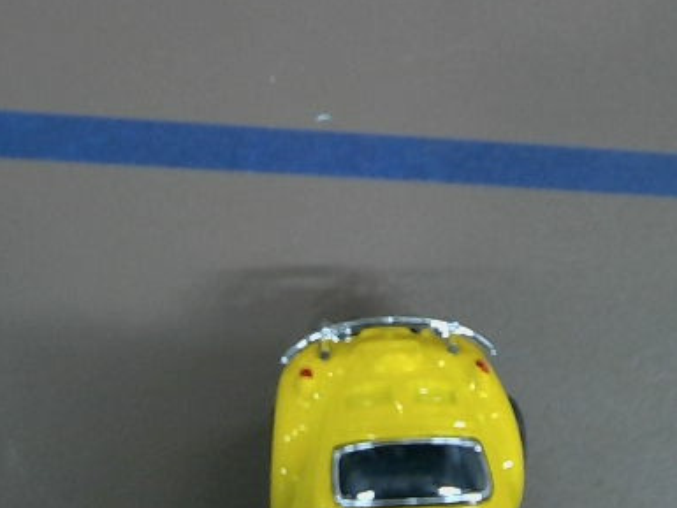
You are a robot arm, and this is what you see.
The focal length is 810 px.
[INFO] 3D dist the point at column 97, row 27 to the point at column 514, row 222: 10 centimeters
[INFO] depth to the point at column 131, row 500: 18 centimeters
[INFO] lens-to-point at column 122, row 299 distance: 18 centimeters
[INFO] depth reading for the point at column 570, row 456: 19 centimeters
